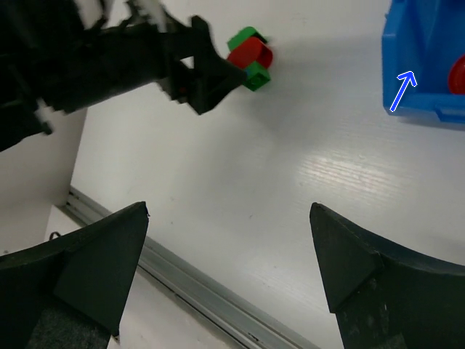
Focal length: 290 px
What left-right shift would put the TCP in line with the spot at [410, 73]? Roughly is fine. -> 16 cm to the right
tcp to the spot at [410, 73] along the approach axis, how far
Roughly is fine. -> 15 cm
